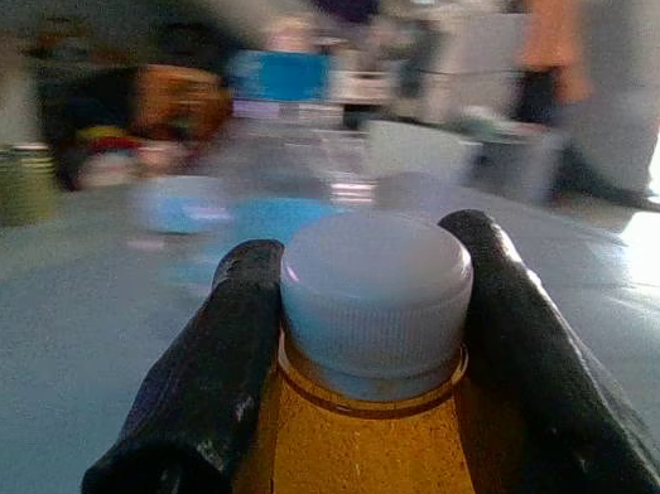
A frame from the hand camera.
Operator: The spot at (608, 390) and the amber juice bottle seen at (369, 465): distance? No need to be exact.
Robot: It's about 35 mm.
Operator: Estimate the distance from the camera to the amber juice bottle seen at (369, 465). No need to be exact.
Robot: The amber juice bottle seen at (369, 465) sits about 78 mm away.
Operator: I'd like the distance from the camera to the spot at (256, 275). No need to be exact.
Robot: 79 mm from the camera.
